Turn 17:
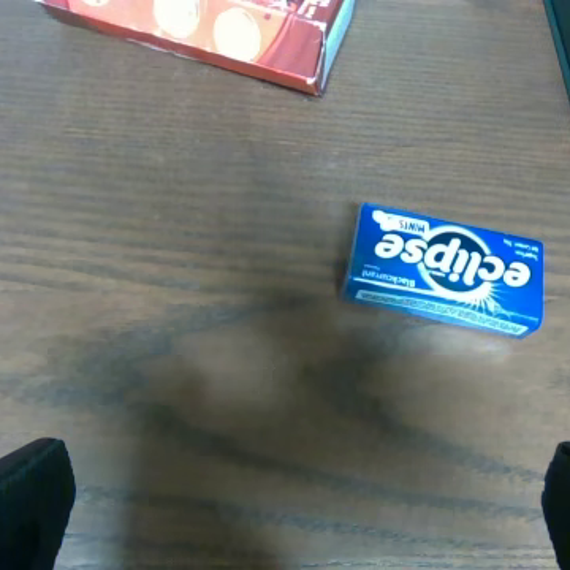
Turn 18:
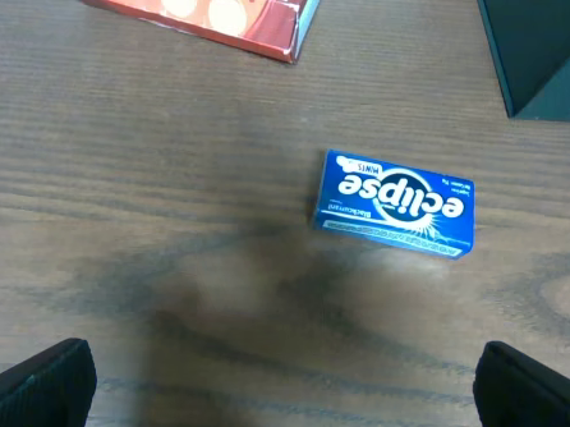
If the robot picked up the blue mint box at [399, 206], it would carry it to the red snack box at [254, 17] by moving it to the left in the frame.
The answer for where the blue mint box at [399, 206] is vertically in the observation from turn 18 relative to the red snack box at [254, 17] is down.
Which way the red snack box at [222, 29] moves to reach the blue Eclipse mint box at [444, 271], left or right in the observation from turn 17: right.
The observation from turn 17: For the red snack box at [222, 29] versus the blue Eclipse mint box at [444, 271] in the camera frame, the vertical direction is up.
